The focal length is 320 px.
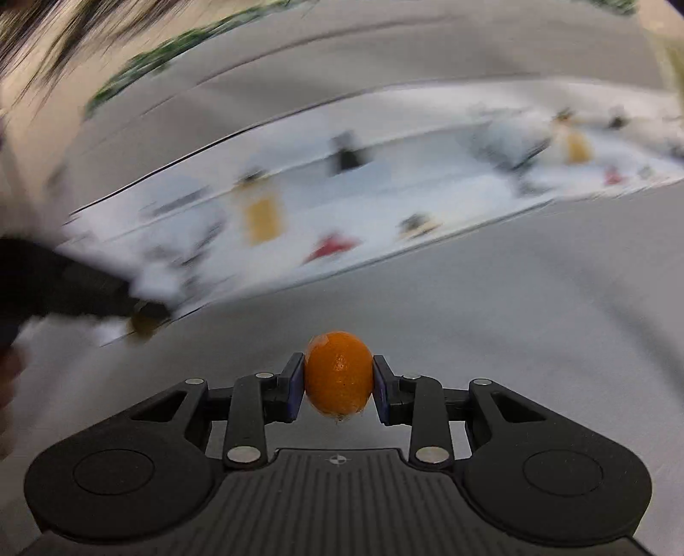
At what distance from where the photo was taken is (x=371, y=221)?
49.2cm

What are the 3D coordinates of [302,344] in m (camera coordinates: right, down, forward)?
(-0.042, 0.060, 0.337)

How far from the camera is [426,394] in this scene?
3.39 inches

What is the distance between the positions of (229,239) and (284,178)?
5.42 inches

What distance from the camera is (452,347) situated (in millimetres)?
278

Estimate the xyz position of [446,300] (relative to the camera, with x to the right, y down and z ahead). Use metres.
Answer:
(0.112, 0.013, 0.331)

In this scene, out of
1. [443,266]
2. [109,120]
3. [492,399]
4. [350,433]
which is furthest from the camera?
[109,120]

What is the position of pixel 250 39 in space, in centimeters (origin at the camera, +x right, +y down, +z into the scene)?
(-15.9, -43.2, 41.1)

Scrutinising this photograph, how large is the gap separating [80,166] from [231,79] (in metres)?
0.373

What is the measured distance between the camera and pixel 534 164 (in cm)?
46.1

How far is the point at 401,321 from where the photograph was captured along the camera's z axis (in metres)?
0.325

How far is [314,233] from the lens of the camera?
499mm

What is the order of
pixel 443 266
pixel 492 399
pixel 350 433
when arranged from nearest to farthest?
pixel 492 399 < pixel 350 433 < pixel 443 266

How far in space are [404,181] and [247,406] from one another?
0.477 metres

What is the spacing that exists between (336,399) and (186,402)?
59mm

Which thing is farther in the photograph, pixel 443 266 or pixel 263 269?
pixel 263 269

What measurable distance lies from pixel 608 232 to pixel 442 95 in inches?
13.17

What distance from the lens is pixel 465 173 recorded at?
482 mm

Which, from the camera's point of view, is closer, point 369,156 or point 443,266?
point 443,266

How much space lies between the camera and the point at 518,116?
1.421ft

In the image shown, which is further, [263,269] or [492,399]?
[263,269]

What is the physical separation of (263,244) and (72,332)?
381 millimetres

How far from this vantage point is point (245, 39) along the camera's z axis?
412 millimetres
